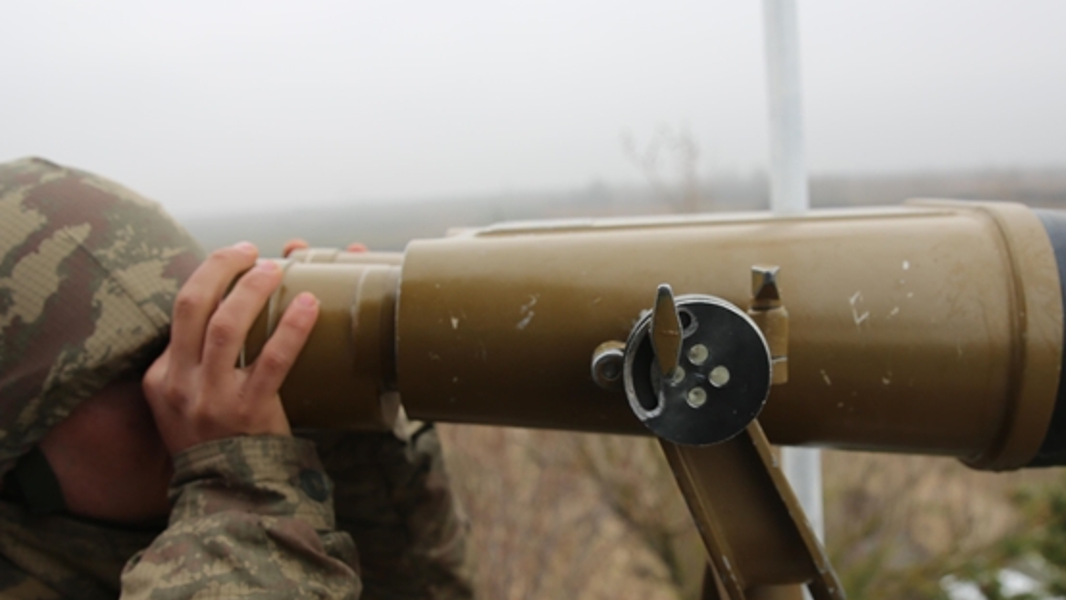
Need the farther of the metal focus dial and the surface at (199, 452) from the camera. -> the surface at (199, 452)
Camera distance of the telescope barrel at (857, 325)? -> approximately 0.771 m
i need the depth for the surface at (216, 531) -> approximately 0.803 m
i need the depth for the surface at (370, 327) -> approximately 0.854 m
From the metal focus dial at (697, 370), how far is the telescope barrel at (857, 325)? -> approximately 0.137 m
So how far away from us is the surface at (337, 391) in this picture? -> approximately 0.861 m
